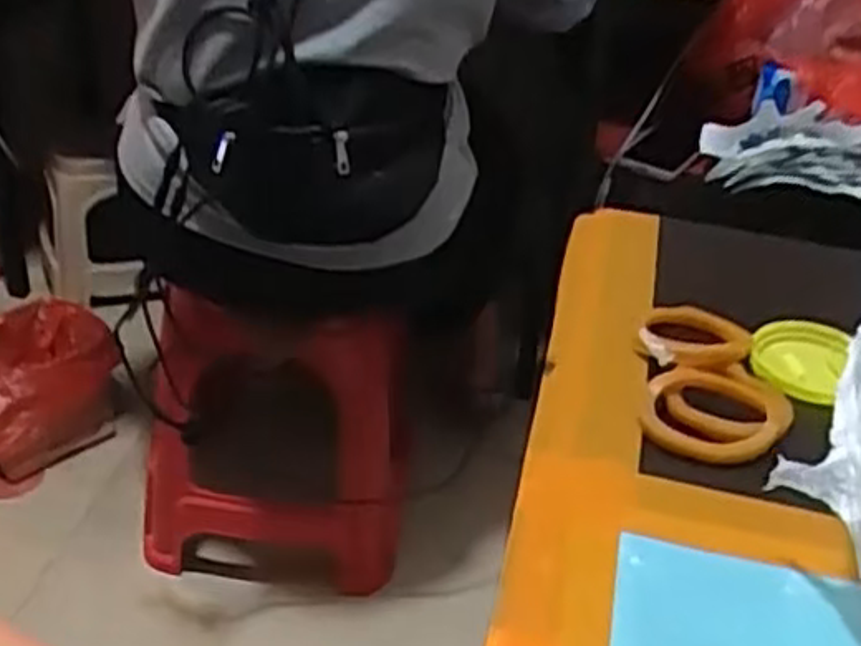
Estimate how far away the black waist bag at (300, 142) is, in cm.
97.3
